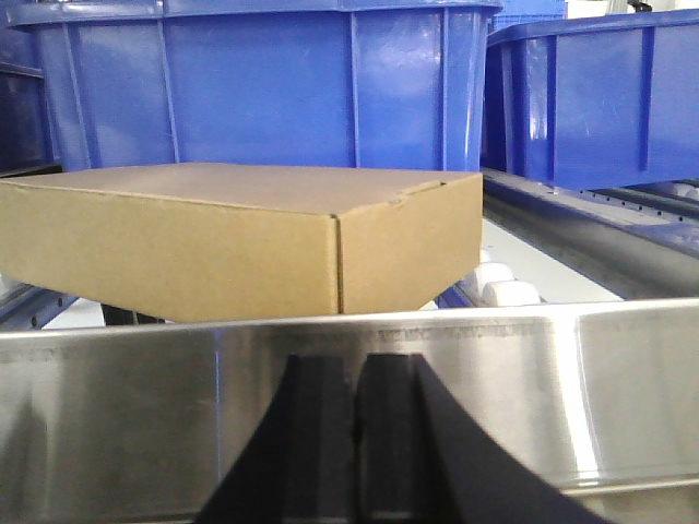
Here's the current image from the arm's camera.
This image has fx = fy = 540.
Depth-wise, how much farther is point 522,179 than point 271,419?
A: 16.3 inches
B: 10.4 inches
A: 16.3 inches
Distance, point 33,442 to point 6,120?
A: 16.2 inches
B: 50.6 inches
C: 28.6 inches
D: 89.3 inches
C: 28.6 inches
Is point 502,58 nearer to the point the photo was taken from than point 33,442?
A: No
B: Yes
A: No
Distance of point 654,466 from the lens?
A: 2.0 inches
B: 3.8 inches
C: 7.0 inches
C: 7.0 inches
camera-to-point 6,120 minus camera-to-point 85,364?
A: 47.3 inches
B: 22.6 inches
B: 22.6 inches
